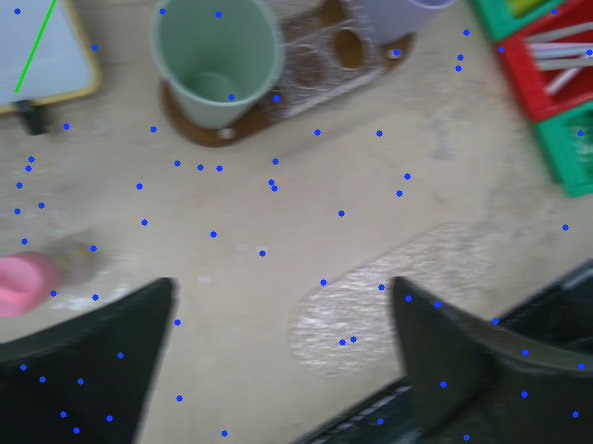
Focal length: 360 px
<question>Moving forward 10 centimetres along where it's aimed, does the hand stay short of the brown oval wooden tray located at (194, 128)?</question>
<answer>Yes.</answer>
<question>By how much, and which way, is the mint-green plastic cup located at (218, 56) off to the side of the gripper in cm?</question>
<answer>6.7 centimetres to the left.</answer>
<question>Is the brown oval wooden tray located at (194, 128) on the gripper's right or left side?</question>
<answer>Left.</answer>
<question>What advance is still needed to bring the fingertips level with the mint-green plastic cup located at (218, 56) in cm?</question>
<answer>About 26.1 centimetres.</answer>
